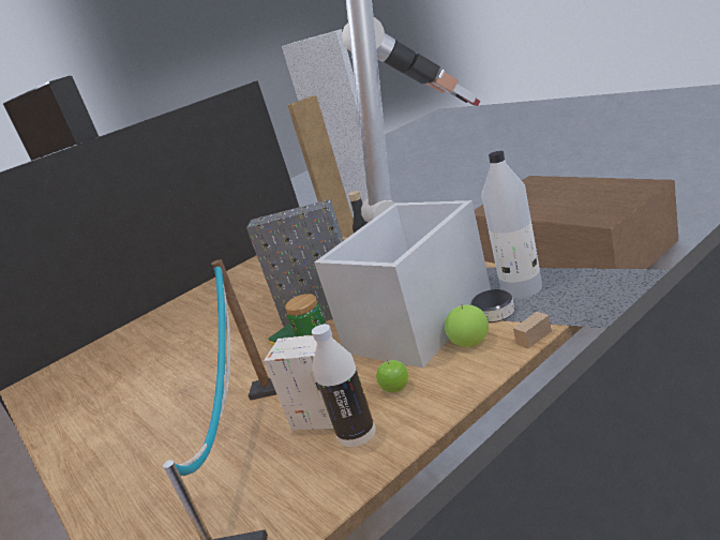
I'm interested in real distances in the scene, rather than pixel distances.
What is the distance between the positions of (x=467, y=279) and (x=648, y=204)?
1.674 m

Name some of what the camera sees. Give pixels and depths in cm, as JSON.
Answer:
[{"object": "can", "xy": [494, 304], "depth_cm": 122.5}, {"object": "box", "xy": [295, 252], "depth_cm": 136.9}, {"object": "bottle", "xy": [510, 229], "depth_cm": 122.6}]

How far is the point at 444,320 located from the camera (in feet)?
3.949

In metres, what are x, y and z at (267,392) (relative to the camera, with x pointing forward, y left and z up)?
(1.201, 0.187, -0.248)

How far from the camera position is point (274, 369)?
1027 millimetres

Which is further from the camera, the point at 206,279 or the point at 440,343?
the point at 206,279

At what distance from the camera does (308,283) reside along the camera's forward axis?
4.593ft

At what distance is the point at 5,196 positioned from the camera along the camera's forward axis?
152.7 centimetres

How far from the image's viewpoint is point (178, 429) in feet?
3.897

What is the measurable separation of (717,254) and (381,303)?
566mm

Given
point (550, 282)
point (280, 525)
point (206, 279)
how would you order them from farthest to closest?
point (206, 279) > point (550, 282) > point (280, 525)

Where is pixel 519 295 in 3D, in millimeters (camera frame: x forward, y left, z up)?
(1287, -340, -54)

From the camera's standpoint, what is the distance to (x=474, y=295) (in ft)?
4.244

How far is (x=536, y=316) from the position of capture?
3.738 ft

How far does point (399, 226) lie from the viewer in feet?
4.557

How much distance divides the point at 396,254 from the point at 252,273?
645 mm

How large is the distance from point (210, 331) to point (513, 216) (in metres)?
0.832
